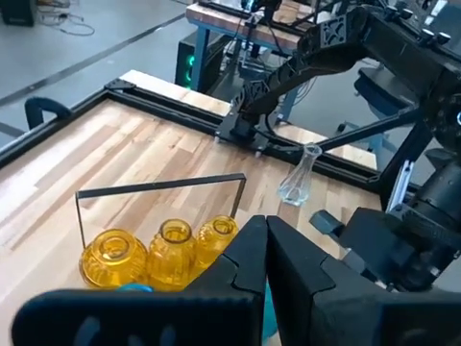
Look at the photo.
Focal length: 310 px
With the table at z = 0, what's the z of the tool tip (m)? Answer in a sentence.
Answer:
The drop is 0.363 m.
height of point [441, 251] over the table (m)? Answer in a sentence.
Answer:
Its height is 0.272 m.
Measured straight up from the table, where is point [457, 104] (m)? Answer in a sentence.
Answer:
Its height is 0.366 m.
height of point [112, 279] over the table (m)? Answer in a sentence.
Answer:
Its height is 0.125 m.
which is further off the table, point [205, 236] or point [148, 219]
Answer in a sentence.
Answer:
It's point [205, 236].
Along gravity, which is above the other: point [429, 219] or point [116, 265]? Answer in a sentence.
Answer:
It's point [429, 219].
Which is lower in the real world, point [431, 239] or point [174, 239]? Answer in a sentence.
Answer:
It's point [174, 239].
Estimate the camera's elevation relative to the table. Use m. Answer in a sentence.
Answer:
The camera is at 0.446 m.
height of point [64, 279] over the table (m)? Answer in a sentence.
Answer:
It's 0.000 m up.
